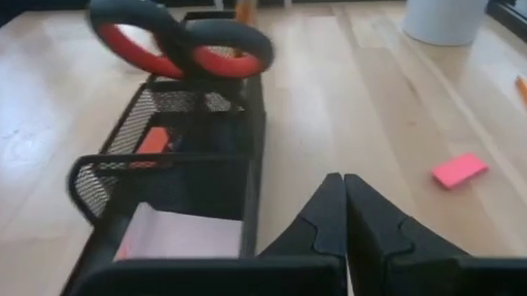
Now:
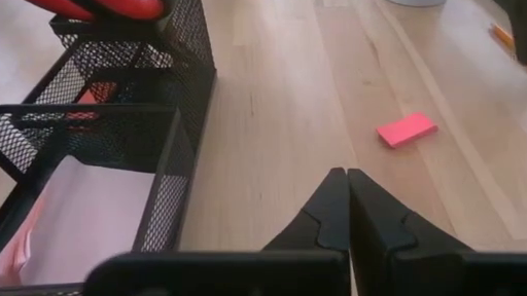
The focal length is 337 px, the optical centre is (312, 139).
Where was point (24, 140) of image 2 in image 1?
[100, 187]
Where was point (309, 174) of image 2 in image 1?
hidden
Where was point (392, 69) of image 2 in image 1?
[434, 108]
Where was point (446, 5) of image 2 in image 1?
[475, 44]
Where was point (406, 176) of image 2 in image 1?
[465, 217]
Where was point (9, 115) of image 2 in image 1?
[92, 165]
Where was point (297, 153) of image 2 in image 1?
hidden
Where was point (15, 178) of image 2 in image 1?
[93, 224]
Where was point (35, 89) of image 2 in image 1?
[109, 138]
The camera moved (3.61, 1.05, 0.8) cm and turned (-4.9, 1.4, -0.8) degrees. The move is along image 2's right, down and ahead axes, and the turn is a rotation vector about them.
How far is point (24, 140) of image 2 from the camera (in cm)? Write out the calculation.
In image 1: (100, 187)
Lens distortion: small
Without the rotation = (100, 187) rotated by (4.9, -1.4, 0.8) degrees = (90, 155)
Parallax in x = 90 - 24 = 66 px
Pixels from centre = 90 - 312 = -222 px
Depth = (focal length × move right - pixels from centre × move ahead) / parallax = (337 × 3.61 - (-222) × 0.8) / 66 = (1216.57 - (-177.6)) / 66 = 1394.17 / 66 = 21.1 cm
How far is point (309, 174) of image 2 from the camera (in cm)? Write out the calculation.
In image 1: hidden, so can't triangulate
Depth by eye ≈ 23.1 cm
